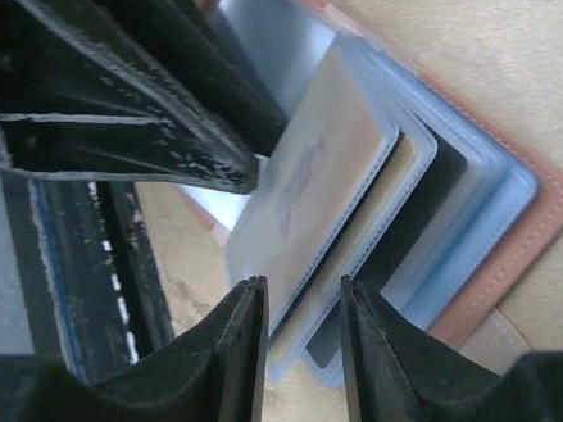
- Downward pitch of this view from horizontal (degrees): 46
